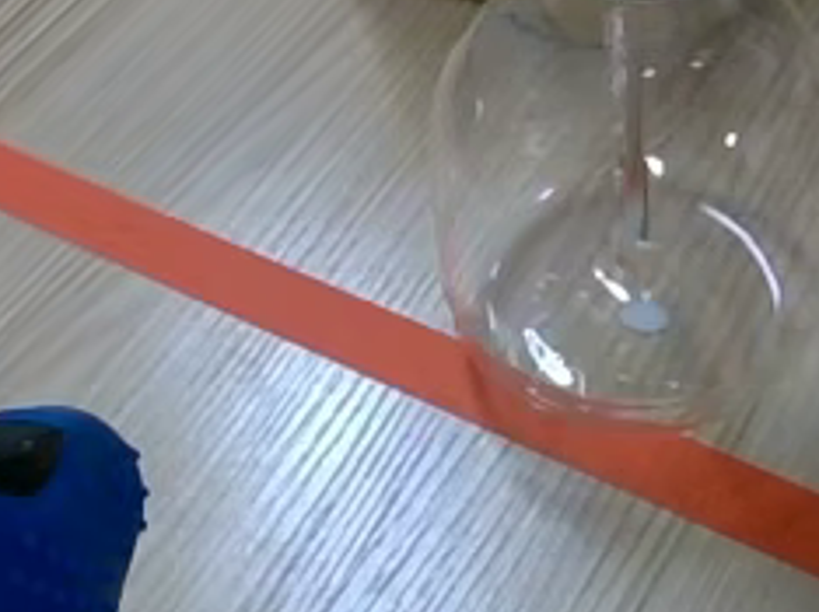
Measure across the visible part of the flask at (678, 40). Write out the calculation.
Real size ≈ 7.1 cm
Edges: (463, 40), (810, 40)
Size in pixels = 810 - 463 = 347 px
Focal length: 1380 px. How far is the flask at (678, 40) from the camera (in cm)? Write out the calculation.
Distance = focal length · real size / size in pixels = 1380 · 7.1 / 347 = 28.2 cm
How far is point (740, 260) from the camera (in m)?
0.29
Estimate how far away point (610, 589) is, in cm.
30.3
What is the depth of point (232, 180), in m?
0.38
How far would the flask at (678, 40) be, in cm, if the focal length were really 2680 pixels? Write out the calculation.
Distance = focal length · real size / size in pixels = 2680 · 7.1 / 347 = 54.8 cm
